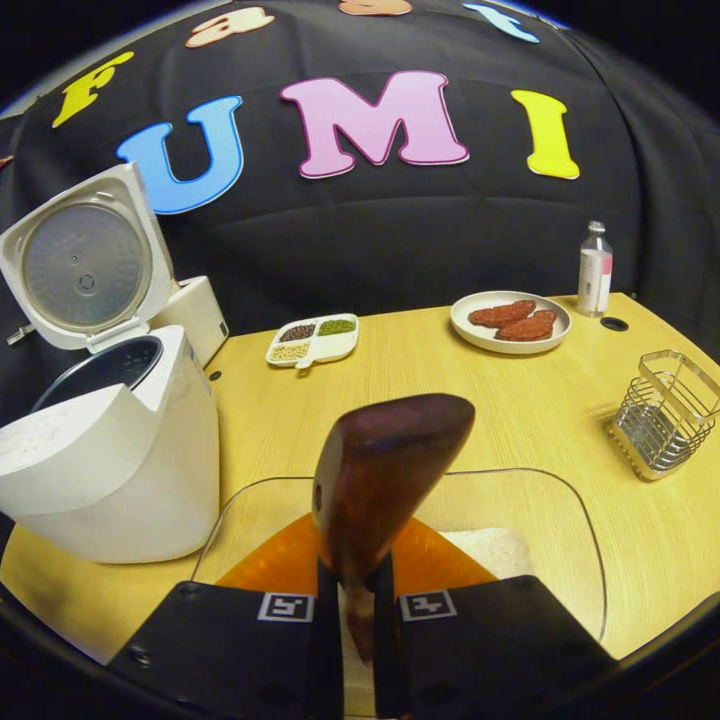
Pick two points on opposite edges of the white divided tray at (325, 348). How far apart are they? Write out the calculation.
True size ≈ 16.4 cm
Opposite edges: (267, 352), (358, 332)
Size in pixels = √((358 − 267)² + (352 − 332)²) = 93 px
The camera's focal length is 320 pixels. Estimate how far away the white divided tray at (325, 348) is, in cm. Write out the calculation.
Depth = focal length × true size ÷ size in pixels = 320 × 16.4 ÷ 93 = 56.4 cm
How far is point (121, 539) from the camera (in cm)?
16.2
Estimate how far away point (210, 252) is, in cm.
63.0
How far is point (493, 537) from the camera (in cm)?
19.0
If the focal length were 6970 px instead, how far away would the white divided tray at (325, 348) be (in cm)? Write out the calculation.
Depth = focal length × true size ÷ size in pixels = 6970 × 16.4 ÷ 93 = 1229.1 cm
